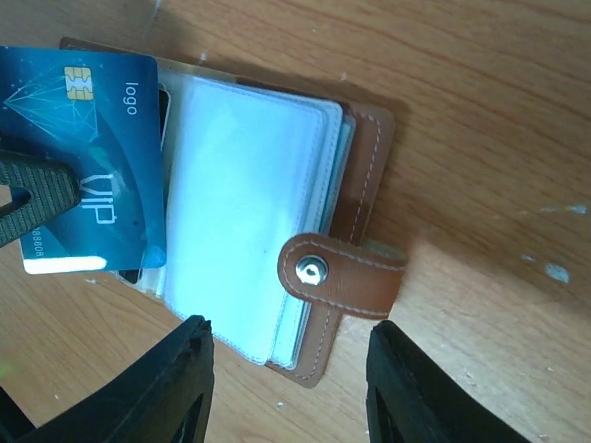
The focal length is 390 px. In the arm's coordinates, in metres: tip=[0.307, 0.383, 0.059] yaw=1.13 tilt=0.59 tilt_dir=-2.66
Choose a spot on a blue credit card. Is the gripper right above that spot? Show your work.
Blue credit card: pixel (79, 108)
Where the gripper would land: (333, 300)
Error right in the image ~ -0.090 m
Error up in the image ~ 0.059 m
Image right, in the arm's axes = (cos(yaw), sin(yaw)) = (cos(1.13), sin(1.13)) = (0.427, 0.904)
Image up, in the arm's axes = (-sin(yaw), cos(yaw)) = (-0.904, 0.427)
Move = error right * image right + error up * image up = -0.090 * (0.427, 0.904) + 0.059 * (-0.904, 0.427) = (-0.092, -0.056) m
New position = tip + move = (0.307, 0.383) + (-0.092, -0.056) = (0.215, 0.327) m
Distance to move = sqrt((-0.092)**2 + (-0.056)**2) = 0.108 m
Lined up (within 0.02 m)? 0.108 >= 0.02, so no
